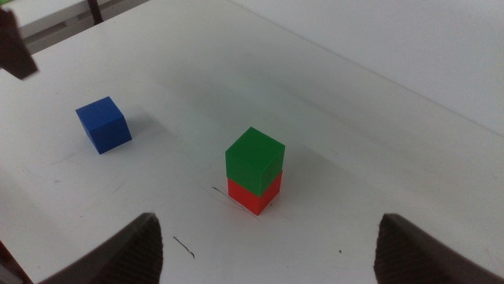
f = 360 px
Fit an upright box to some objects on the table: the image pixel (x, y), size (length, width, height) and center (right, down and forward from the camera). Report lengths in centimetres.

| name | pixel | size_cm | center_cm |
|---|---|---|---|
| blue cube | [105, 125] | [5.3, 4.7, 5.5] | [-20.9, -1.9, 50.6] |

